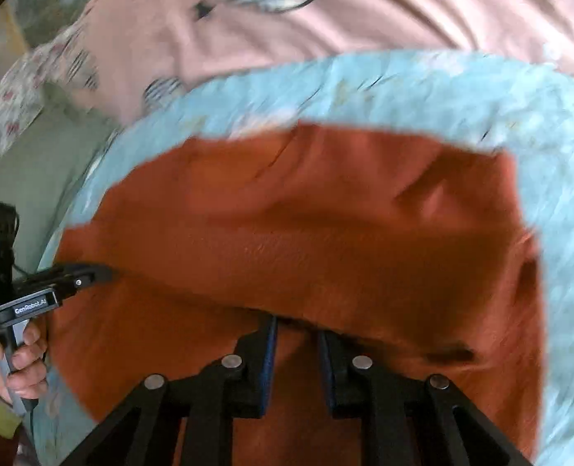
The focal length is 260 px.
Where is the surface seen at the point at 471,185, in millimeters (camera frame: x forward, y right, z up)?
(120, 108, 30)

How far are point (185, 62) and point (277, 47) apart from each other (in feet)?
0.546

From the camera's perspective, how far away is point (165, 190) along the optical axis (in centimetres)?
25.9

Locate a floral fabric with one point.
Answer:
[3, 108]

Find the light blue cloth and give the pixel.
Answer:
(566, 208)

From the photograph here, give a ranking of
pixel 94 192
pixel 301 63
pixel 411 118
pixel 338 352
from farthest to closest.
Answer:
pixel 94 192
pixel 301 63
pixel 411 118
pixel 338 352

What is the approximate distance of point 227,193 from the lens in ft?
0.718

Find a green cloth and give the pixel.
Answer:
(37, 170)

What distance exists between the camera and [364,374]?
6.9cm

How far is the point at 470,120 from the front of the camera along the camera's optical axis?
15.6 cm

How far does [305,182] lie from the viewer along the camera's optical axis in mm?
189

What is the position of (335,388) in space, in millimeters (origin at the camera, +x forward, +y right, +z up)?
(68, 15, -49)

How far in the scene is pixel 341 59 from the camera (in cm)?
26.7

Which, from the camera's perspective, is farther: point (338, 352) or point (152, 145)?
point (152, 145)

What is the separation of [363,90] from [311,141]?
0.354ft

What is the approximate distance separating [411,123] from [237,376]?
0.705ft

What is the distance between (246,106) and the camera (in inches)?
11.72

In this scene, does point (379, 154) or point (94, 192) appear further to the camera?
point (94, 192)

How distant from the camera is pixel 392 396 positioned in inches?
2.25

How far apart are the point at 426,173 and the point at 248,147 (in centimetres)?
16.3
